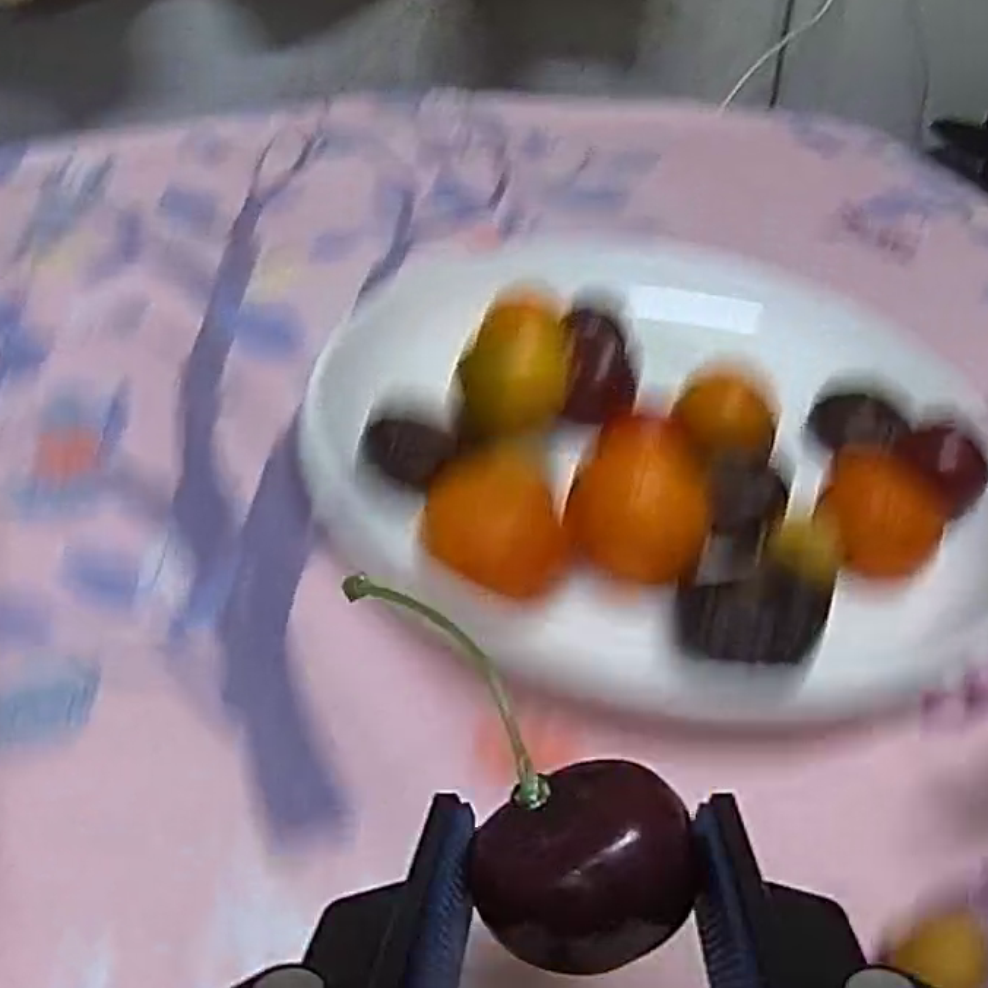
<question>Going sideways from the left border of the picture to the dark cherry @ (x=937, y=447), would the path cross the orange @ (x=490, y=521)'s horizontal position?</question>
<answer>yes</answer>
<question>If a printed copy of the photo were rotated by 180 degrees twice, where would the white plate @ (x=684, y=290) be, left or right?</question>
<answer>right</answer>
<question>Pushed sideways the short way to the frame's border, which border does the dark cherry @ (x=937, y=447) hit, right or left?</question>
<answer>right</answer>
<question>Would cropping away the right half of this picture keep the part of the white plate @ (x=684, y=290) in view?</question>
<answer>no</answer>
